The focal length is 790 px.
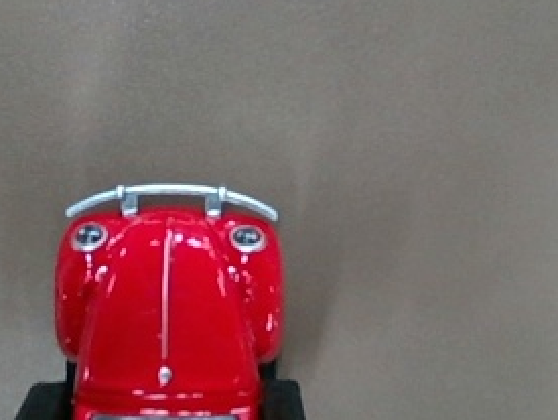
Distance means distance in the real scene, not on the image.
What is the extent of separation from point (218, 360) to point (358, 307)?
0.045 metres

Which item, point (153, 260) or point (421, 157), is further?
point (421, 157)

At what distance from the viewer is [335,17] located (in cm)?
16.3

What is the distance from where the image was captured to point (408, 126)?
16.8cm

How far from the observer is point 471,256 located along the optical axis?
0.174 meters

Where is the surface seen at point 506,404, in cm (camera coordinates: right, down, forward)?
(4.9, 4.2, 18.0)

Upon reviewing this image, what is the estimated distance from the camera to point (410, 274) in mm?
173

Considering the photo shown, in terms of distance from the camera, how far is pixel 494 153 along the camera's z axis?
6.72 inches

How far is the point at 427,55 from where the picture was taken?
0.544 ft

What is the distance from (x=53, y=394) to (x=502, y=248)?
98mm

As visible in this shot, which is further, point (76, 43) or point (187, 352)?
point (76, 43)

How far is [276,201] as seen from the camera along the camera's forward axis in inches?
6.61

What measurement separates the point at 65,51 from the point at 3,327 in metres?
0.060

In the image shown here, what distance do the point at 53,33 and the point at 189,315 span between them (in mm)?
66

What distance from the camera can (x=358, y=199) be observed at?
0.556 ft

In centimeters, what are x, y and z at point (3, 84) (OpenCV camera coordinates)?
(-5.7, -2.6, 15.8)

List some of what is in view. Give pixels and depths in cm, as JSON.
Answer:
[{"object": "toy", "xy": [165, 305], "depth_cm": 13.7}]

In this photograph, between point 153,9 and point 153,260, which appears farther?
point 153,9
